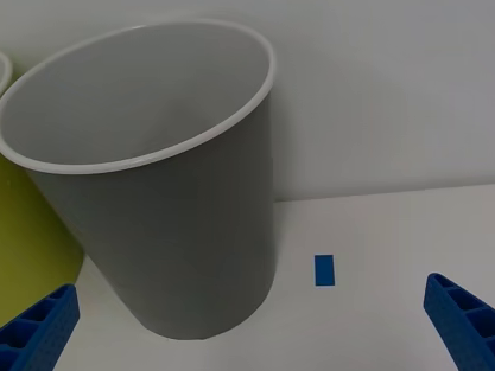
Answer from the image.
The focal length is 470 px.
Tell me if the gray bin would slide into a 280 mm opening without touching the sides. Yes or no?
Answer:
yes
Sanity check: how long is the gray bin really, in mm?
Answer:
257 mm
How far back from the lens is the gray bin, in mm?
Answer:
270 mm
